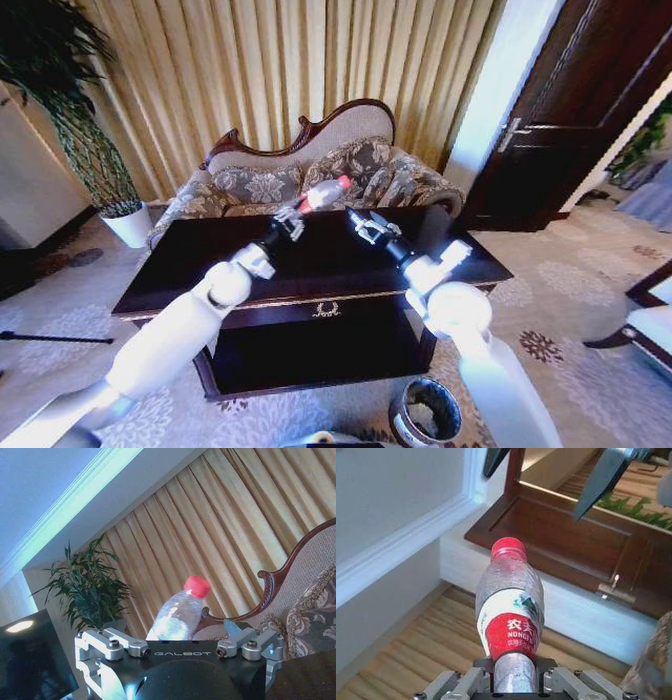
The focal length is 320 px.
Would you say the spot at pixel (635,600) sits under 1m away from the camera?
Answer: No
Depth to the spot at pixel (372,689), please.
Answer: Roughly 2.15m
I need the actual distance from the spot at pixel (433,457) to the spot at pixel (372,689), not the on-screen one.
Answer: Roughly 1.68m
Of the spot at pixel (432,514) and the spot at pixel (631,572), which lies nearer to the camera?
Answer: The spot at pixel (631,572)
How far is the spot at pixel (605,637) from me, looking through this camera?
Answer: Roughly 2.17m
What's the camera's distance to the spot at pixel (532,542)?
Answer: Roughly 2.24m
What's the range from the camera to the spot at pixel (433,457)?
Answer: Roughly 2.25m
